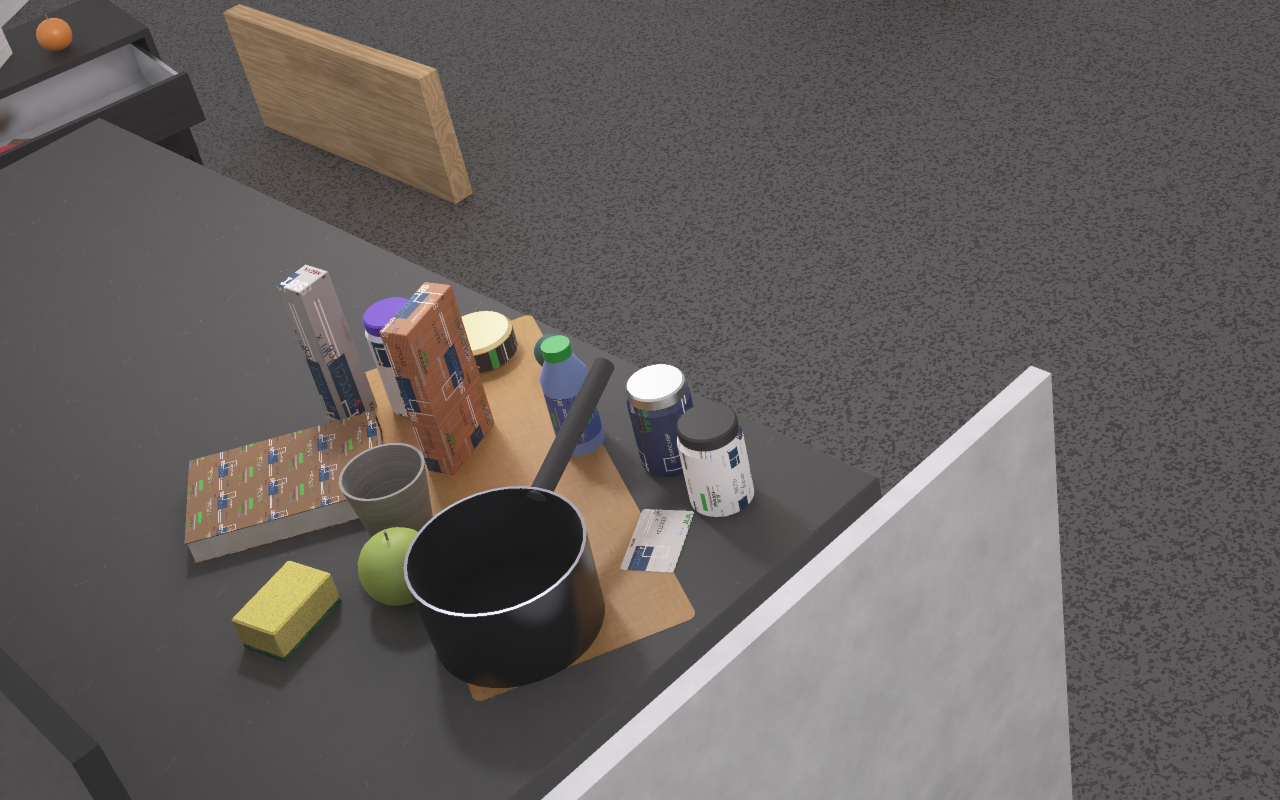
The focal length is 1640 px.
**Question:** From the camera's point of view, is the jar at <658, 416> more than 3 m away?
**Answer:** no

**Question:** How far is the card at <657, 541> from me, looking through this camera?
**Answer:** roughly 1.59 m

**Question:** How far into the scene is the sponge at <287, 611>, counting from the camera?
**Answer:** roughly 1.55 m

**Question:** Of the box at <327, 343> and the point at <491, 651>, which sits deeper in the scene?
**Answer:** the box at <327, 343>

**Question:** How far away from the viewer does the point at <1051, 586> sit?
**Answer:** roughly 1.49 m

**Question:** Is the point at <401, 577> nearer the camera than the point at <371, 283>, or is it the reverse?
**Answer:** the point at <401, 577>

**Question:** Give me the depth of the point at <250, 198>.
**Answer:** roughly 2.33 m

